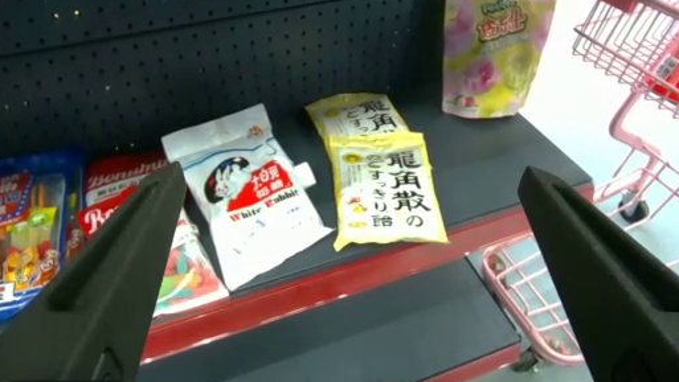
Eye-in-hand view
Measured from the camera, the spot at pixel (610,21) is 584mm away.
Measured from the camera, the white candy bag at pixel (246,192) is 513mm away.
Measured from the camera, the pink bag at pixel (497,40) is 638mm away.
